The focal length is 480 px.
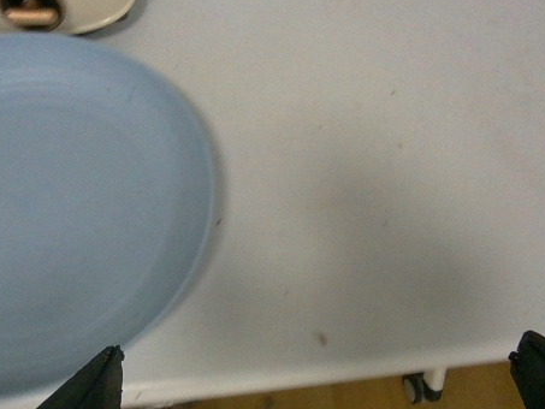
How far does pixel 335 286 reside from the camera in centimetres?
27.7

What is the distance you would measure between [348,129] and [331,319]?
13.3 cm

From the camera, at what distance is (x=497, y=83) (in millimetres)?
367

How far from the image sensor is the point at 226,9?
37.2cm

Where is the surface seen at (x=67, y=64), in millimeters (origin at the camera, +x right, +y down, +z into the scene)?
(-130, -89, 307)

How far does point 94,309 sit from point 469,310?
0.21 metres

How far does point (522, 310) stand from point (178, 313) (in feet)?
0.66

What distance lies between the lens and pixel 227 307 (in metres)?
0.26

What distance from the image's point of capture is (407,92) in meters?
0.35

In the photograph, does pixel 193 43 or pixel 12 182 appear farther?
pixel 193 43

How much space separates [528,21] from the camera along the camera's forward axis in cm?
40.6

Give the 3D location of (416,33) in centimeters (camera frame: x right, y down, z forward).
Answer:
(11.2, -13.3, 38.5)

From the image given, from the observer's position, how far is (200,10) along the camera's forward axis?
36.8 centimetres

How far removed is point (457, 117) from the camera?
34.7 centimetres

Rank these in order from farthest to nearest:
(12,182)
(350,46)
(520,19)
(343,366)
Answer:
1. (520,19)
2. (350,46)
3. (12,182)
4. (343,366)

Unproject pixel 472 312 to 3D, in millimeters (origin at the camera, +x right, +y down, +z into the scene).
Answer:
(117, 63, 278)

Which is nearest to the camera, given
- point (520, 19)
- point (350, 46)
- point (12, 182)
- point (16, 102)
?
point (12, 182)

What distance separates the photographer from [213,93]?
33.2cm

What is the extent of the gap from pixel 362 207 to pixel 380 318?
71mm

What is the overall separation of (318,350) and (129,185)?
0.15m

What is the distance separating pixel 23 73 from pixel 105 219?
0.376ft

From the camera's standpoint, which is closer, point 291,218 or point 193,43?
point 291,218
